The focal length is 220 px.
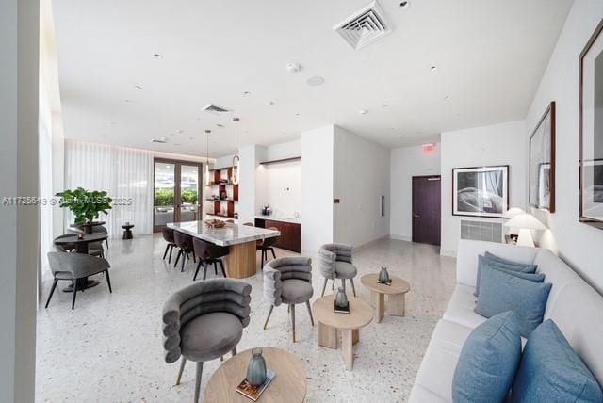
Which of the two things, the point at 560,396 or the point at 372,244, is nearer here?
the point at 560,396

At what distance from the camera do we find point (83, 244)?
150 inches

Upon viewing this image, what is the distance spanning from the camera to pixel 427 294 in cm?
345

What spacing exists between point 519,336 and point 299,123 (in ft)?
15.8

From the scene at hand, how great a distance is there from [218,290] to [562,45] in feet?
13.2

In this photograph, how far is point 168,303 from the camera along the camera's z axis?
1.59 m

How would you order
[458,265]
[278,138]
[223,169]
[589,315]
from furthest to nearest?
[223,169], [278,138], [458,265], [589,315]

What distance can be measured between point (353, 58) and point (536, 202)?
3.28 m

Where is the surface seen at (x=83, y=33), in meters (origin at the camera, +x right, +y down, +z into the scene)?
(-2.16, -1.67, 2.22)

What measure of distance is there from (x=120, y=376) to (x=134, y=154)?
8.15 meters

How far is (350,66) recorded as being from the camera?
2777mm

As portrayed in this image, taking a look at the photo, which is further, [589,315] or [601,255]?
[601,255]

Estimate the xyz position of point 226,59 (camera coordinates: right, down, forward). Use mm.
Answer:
(-889, -1684, 2664)

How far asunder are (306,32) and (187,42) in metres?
1.26

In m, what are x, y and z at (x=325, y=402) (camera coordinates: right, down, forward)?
(0.18, 1.49, 1.66)

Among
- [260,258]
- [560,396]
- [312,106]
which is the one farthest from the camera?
[260,258]

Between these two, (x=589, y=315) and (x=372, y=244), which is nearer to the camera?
(x=589, y=315)

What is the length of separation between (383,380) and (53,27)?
4625 mm

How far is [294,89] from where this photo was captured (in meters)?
3.44

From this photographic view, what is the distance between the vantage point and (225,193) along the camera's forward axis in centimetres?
920

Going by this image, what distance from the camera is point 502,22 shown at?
2.08 meters

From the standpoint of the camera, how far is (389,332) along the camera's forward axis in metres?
2.50

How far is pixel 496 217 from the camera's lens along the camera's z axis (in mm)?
5023
